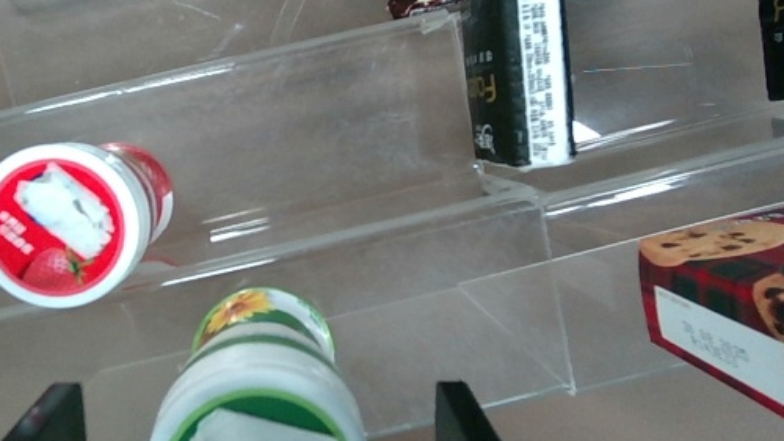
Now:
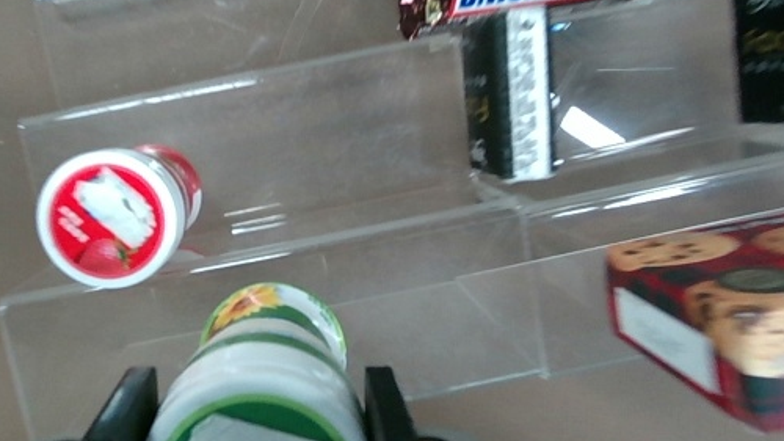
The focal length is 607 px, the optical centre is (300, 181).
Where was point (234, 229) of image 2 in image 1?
[212, 237]
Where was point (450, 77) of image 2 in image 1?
[449, 58]
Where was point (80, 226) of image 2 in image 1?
[23, 235]
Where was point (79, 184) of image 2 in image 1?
[20, 184]
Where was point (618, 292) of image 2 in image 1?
[658, 292]
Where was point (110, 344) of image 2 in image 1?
[67, 373]
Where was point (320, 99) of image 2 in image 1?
[304, 87]
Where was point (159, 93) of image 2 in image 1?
[122, 85]
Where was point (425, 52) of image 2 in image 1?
[420, 31]
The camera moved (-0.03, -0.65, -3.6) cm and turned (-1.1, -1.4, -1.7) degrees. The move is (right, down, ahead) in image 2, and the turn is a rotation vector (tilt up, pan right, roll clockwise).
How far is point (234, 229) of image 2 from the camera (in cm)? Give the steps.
Same point in image 1: (212, 237)
Lens distortion: small
Without the rotation = (212, 237) rotated by (1.1, 1.4, 1.7) degrees = (226, 223)
Shift in x = 226 - 234 = -8 px, too small to triangulate
Depth by eye: about 32.2 cm
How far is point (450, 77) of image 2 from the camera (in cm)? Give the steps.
Same point in image 1: (449, 58)
Lens distortion: small
Without the rotation = (449, 58) rotated by (1.1, 1.4, 1.7) degrees = (469, 50)
Shift in y = 50 - 77 = -27 px
Pixels from centre = 50 - 181 = -131 px
Depth = (focal length * move down - pixels from centre * move ahead) / shift = (607 * (-0.65) - (-131) * (-3.6)) / (-27) = (-394.55 - 471.6) / (-27) = -866.15 / (-27) = 32.1 cm
